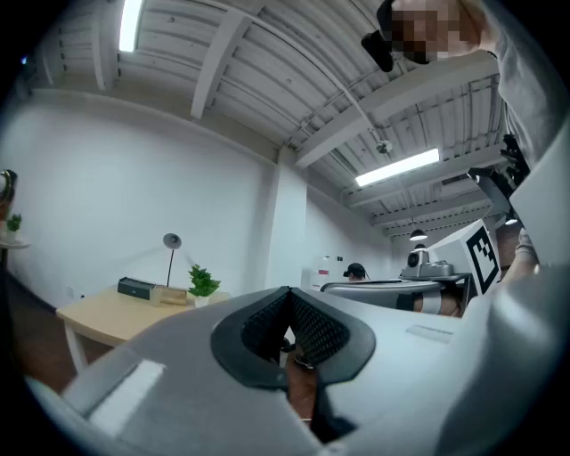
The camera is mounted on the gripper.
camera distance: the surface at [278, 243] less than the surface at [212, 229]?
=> No
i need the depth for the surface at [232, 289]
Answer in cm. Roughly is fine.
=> 133
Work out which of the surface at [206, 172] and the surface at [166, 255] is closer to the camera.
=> surface at [166, 255]
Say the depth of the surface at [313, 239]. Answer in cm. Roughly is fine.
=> 231
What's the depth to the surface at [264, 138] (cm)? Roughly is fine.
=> 184
